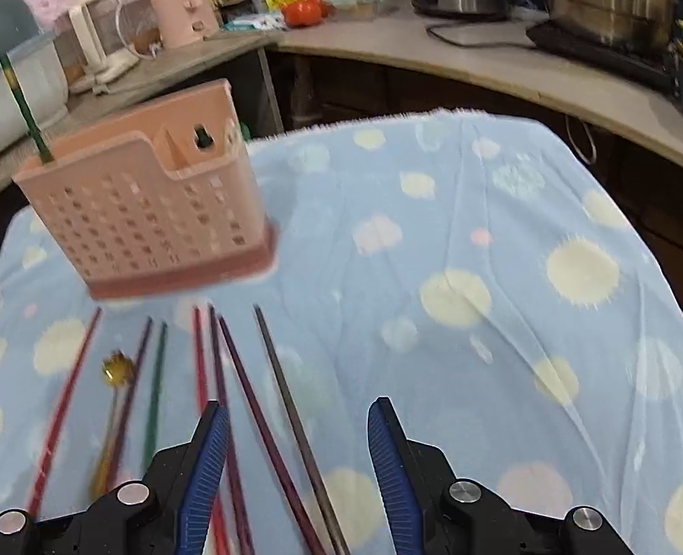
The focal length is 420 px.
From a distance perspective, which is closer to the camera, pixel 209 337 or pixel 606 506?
pixel 606 506

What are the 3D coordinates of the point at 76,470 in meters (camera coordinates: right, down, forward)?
(-0.186, 0.135, 0.234)

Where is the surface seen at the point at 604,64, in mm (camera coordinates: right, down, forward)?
(457, -368, 553)

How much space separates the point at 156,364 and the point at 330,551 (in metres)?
0.189

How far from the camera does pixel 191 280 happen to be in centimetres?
34.4

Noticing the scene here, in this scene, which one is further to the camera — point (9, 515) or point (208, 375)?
point (208, 375)

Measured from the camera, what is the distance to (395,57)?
642 mm

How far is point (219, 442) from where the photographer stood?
10.3 centimetres

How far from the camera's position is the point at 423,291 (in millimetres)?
305

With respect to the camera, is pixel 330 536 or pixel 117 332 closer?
pixel 330 536

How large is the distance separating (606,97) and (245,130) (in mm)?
784

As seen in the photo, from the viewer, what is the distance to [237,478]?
22.4cm

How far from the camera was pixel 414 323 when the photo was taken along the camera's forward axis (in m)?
0.287

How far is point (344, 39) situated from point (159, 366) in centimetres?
73.9

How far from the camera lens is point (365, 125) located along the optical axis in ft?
1.569

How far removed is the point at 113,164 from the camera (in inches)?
10.16

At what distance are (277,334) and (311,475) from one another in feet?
0.355

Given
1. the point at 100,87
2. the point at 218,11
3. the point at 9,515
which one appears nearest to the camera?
the point at 9,515

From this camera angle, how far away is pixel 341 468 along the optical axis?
22.4 cm

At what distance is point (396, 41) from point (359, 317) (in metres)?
0.634

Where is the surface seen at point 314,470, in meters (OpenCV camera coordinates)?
(-0.014, 0.110, 0.226)

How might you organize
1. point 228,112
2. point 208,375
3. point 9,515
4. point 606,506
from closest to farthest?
point 9,515
point 606,506
point 208,375
point 228,112

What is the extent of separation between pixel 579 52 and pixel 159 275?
2.385ft
